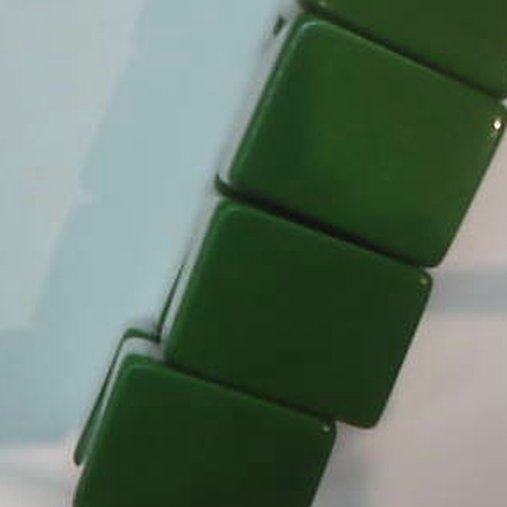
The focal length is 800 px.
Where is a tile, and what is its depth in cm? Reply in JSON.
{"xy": [370, 143], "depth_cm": 14.4}
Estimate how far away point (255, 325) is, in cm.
14.9
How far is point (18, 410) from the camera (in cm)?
19.3
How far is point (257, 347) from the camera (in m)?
0.149
